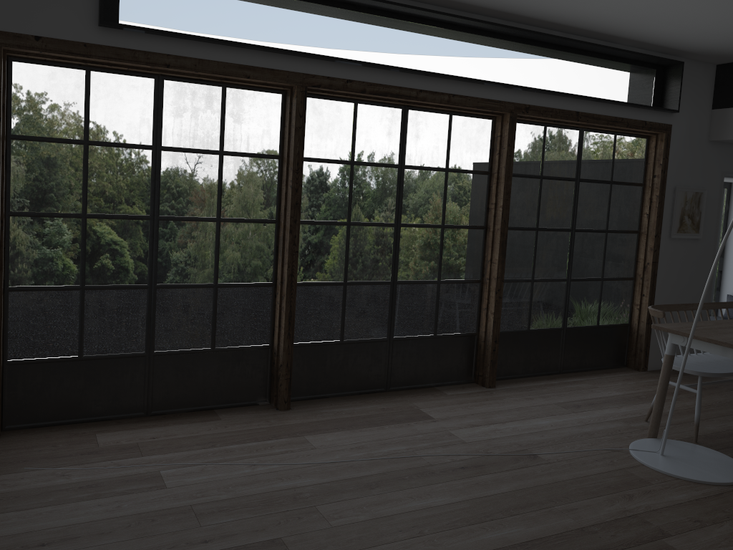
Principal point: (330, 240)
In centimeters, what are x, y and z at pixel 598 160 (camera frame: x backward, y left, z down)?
(-552, -234, -70)

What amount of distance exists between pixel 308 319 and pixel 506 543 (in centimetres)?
207

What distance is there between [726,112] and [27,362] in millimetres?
6041

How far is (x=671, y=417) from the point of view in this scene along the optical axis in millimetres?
3805

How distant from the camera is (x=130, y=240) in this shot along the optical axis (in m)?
3.89

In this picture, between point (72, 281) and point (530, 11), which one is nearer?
point (72, 281)

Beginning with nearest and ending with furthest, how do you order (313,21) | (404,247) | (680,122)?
(313,21), (404,247), (680,122)

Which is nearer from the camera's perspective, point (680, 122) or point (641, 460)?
point (641, 460)

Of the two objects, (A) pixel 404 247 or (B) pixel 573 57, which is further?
(B) pixel 573 57

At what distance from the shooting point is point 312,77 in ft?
13.6

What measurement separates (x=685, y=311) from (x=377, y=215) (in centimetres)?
238

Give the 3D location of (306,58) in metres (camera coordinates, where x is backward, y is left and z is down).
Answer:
(-4.11, 0.16, -1.19)

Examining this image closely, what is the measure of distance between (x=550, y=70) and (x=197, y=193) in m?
3.07

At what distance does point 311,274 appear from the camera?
4.44 m

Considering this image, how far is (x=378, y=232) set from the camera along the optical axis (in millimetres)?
4638

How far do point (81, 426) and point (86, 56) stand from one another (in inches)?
85.8

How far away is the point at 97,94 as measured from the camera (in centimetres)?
373

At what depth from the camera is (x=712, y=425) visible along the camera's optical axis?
4450mm

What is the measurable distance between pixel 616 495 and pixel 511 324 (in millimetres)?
2067

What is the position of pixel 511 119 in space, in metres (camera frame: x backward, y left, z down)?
(-4.88, -1.40, -0.93)

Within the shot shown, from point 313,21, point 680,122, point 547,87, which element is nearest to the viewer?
point 313,21

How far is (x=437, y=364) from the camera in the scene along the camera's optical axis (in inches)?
196

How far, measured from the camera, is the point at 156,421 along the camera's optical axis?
397cm
